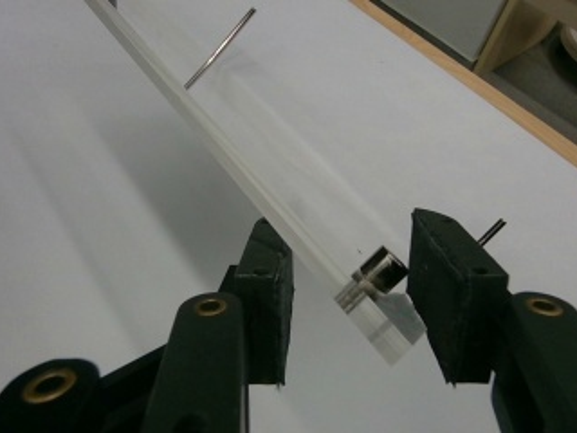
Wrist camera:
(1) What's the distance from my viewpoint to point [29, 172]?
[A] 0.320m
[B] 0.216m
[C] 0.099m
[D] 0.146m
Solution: A
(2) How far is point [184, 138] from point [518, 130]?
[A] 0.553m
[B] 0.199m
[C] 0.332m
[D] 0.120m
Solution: C
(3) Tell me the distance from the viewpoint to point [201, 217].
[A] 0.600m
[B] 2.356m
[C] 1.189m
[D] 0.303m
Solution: D
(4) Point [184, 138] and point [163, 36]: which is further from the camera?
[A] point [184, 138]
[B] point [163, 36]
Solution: B
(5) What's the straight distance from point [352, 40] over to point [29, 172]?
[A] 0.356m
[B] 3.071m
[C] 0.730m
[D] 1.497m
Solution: A
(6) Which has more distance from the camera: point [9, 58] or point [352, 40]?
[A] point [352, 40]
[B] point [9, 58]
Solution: A
